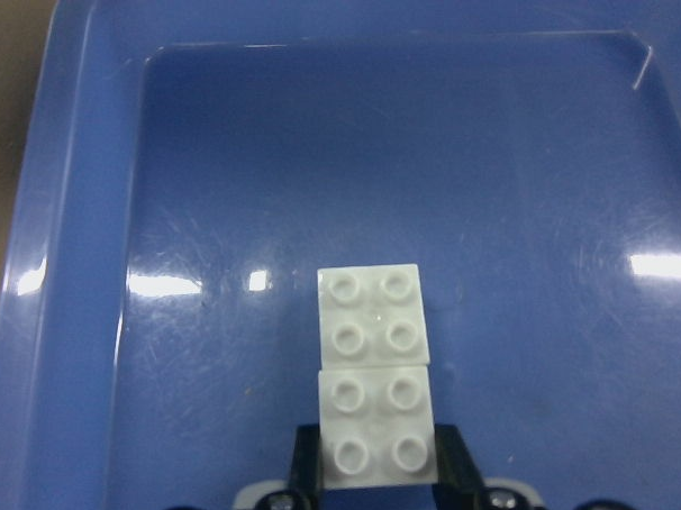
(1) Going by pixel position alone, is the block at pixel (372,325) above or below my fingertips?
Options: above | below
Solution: above
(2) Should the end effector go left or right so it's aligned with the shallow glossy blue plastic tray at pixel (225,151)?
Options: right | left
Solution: left
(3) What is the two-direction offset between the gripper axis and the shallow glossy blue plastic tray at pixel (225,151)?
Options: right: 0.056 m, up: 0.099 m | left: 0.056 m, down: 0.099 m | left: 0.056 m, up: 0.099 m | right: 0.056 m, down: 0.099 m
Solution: left: 0.056 m, up: 0.099 m
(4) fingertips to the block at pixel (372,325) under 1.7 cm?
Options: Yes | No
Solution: No
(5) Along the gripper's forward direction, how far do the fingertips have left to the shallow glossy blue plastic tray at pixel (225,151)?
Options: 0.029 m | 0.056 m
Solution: 0.056 m
